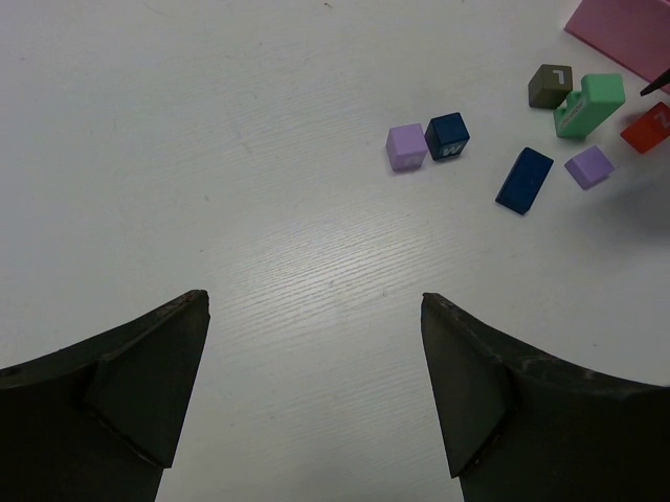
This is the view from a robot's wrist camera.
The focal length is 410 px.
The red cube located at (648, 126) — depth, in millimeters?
380 millimeters, roughly.

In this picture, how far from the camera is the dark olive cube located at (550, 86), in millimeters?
It's about 391 millimeters away.

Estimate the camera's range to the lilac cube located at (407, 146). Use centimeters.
Depth: 37.4 centimeters.

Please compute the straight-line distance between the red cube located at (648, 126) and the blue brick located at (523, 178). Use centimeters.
Approximately 12.6 centimeters.

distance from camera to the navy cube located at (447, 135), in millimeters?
About 377 millimeters.

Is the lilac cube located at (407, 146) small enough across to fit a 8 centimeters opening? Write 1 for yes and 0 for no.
1

